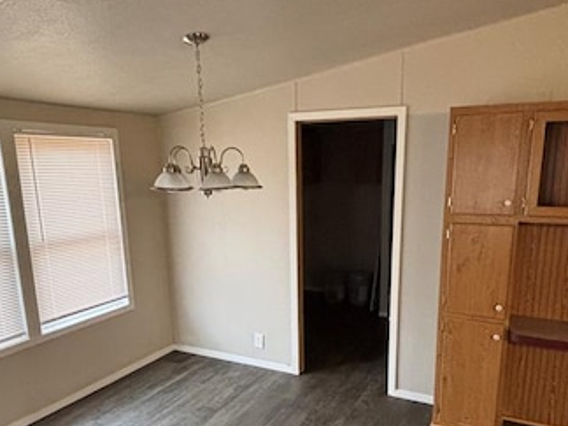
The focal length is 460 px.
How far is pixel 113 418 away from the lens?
3.21 meters

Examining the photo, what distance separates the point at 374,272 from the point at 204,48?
3787mm

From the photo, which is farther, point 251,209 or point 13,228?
point 251,209

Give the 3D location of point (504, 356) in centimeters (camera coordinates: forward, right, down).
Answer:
(269, 139, 91)

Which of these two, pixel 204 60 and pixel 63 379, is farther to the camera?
pixel 63 379

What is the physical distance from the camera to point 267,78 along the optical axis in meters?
3.46

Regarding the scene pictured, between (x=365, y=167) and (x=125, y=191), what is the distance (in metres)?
3.14

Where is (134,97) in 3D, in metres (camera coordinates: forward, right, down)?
(3.53, -1.08, -0.81)

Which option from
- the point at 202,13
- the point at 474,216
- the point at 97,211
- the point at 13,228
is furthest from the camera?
the point at 97,211

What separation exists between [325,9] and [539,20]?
4.54ft

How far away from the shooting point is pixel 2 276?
314 cm

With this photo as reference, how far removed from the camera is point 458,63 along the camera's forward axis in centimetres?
302

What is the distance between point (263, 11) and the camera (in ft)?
7.48

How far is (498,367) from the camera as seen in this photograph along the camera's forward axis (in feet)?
8.77

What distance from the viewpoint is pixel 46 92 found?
3.15 metres

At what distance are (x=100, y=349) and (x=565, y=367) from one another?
137 inches

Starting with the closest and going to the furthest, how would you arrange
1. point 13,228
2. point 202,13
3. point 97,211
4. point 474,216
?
point 202,13 < point 474,216 < point 13,228 < point 97,211

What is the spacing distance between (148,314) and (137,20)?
2.77 meters

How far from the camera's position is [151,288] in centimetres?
427

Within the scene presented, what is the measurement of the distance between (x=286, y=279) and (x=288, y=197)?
689 millimetres

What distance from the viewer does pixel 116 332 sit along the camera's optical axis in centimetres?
388

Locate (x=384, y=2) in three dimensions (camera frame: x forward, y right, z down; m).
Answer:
(2.35, 0.50, -1.01)

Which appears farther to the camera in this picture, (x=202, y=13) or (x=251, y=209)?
(x=251, y=209)
